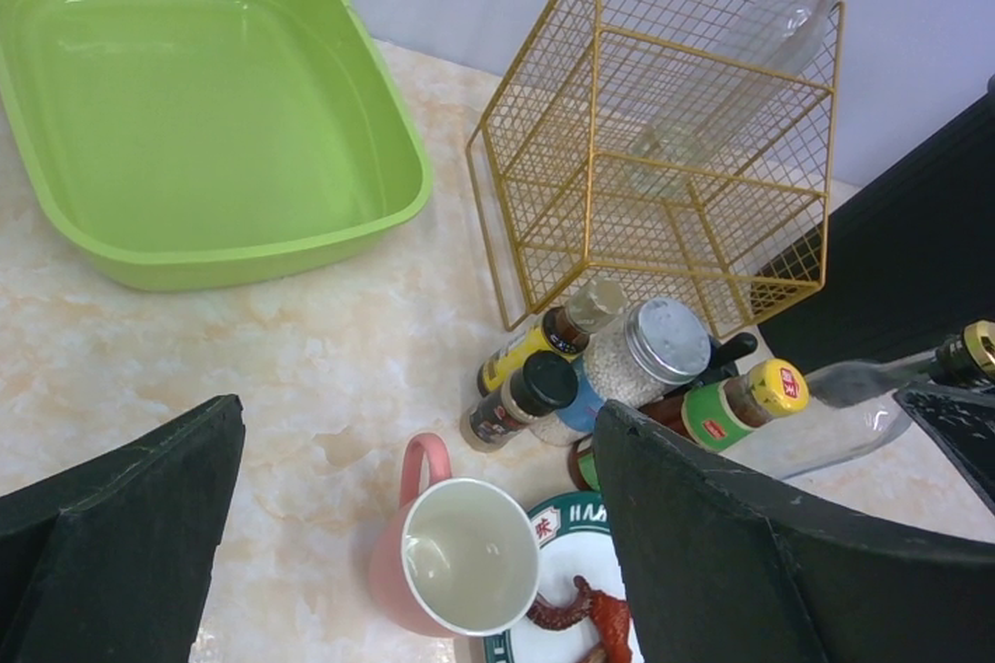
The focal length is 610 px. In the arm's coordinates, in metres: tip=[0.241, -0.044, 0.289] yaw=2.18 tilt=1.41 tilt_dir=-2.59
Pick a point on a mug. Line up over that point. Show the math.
Mug: at (453, 564)
Spot straight below the gripper: (263, 580)
Offset right in the picture ≈ 0.120 m
Offset up in the picture ≈ 0.013 m
Picture right, in the arm's axes = (cos(yaw), sin(yaw)) = (cos(2.18), sin(2.18)) = (-0.572, 0.820)
Picture up, in the arm's axes = (-sin(yaw), cos(yaw)) = (-0.820, -0.572)
Move = offset right × picture right + offset up × picture up = 0.120 × (-0.572, 0.820) + 0.013 × (-0.820, -0.572) = (-0.079, 0.091) m
Target = tip + move = (0.241, -0.044) + (-0.079, 0.091) = (0.162, 0.047) m
Distance to move = √((-0.079)² + 0.091²) = 0.121 m
Lined up to begin with (within 0.02 m)? 0.121 ≥ 0.02, so no
